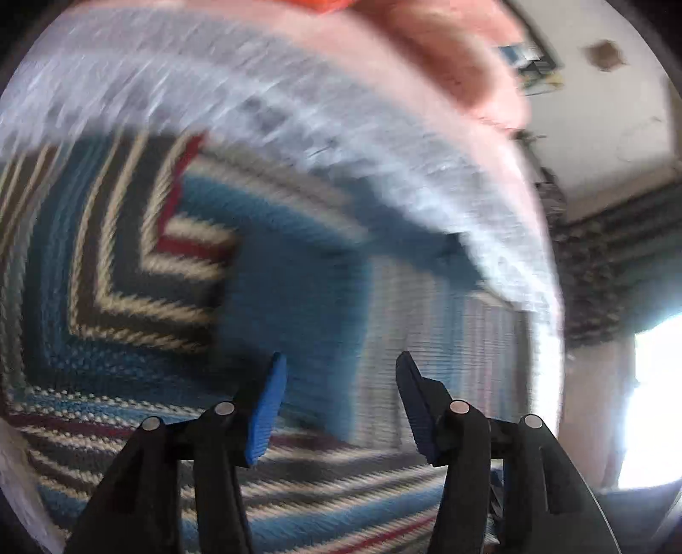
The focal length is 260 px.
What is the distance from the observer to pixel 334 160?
0.19 metres

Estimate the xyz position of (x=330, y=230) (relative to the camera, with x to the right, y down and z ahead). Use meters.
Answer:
(-0.006, -0.037, 0.162)

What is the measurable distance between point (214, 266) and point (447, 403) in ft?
0.38

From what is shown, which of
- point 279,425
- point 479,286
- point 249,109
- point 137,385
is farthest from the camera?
point 479,286

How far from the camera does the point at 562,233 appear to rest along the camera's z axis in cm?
162.0

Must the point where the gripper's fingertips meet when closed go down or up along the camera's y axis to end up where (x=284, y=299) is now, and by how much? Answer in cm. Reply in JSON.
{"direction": "up", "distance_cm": 2.9}

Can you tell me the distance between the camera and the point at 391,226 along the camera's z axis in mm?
200

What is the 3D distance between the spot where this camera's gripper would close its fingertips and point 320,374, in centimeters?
1.6

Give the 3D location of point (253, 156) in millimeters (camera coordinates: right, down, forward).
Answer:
(-55, -84, 143)

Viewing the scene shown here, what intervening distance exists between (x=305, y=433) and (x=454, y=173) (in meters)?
0.35

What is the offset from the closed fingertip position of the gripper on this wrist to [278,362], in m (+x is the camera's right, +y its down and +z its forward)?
(-0.025, -0.005, -0.030)

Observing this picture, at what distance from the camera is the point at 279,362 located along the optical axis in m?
0.10

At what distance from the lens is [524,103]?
479 millimetres

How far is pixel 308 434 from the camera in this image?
0.13m

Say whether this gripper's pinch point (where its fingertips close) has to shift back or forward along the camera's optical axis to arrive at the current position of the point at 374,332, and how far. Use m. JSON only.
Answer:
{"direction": "forward", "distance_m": 0.032}

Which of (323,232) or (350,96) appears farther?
(350,96)

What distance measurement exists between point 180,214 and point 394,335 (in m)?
0.15

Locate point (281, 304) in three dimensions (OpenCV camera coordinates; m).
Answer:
(-0.030, 0.008, 0.132)

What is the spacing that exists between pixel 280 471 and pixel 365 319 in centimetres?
10.4

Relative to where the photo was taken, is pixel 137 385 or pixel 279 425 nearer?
pixel 137 385

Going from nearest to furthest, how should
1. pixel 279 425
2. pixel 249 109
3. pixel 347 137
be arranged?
pixel 279 425
pixel 249 109
pixel 347 137

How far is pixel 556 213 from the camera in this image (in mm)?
1508

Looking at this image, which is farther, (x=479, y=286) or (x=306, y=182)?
(x=479, y=286)

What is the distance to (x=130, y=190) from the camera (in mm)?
95

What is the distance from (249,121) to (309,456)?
22.4cm

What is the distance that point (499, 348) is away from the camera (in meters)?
0.25

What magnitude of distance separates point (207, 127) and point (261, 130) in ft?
0.13
